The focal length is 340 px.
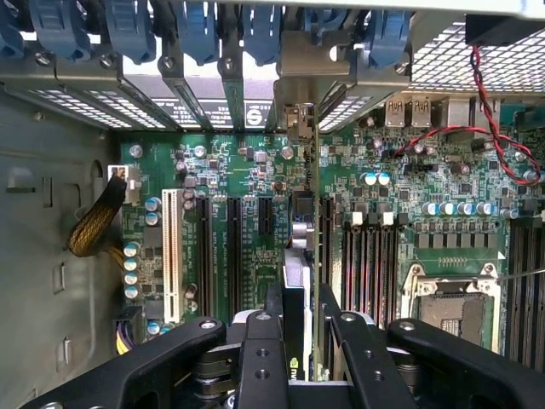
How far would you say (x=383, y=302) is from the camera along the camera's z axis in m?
0.238

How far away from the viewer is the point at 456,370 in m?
0.087

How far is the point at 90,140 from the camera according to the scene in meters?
0.196

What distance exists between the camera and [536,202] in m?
0.240

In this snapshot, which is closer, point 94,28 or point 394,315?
point 94,28

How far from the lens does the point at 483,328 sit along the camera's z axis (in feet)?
0.806

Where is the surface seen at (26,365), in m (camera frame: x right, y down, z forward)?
(-0.103, 0.066, 0.139)

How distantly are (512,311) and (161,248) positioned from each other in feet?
0.840

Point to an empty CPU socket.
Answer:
(447, 311)

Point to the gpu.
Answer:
(297, 243)

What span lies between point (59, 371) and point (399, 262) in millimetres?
213

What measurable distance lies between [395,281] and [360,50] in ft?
0.555

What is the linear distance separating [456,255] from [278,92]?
18.8 cm

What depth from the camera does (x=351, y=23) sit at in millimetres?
113

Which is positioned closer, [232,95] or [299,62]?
[299,62]

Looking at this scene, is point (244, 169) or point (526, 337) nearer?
point (244, 169)

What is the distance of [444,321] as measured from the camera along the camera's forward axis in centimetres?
24.2

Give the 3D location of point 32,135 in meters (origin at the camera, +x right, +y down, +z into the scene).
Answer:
(-0.103, -0.031, 0.143)

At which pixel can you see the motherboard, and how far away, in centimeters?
(231,170), 22.7 centimeters

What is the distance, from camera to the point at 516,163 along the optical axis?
0.241 meters
